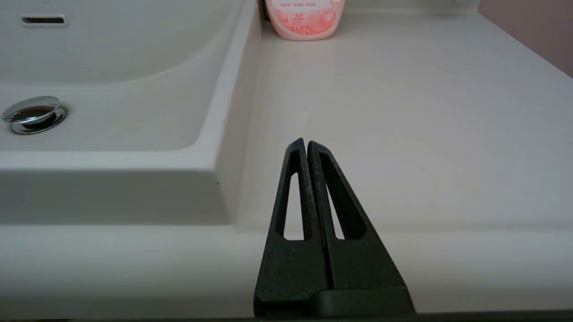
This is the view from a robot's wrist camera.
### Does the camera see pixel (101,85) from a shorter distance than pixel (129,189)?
No

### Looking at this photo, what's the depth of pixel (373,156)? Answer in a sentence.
From the lens, pixel (373,156) is about 9.9 in away.

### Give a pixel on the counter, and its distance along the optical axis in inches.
(402,112), 11.4 in

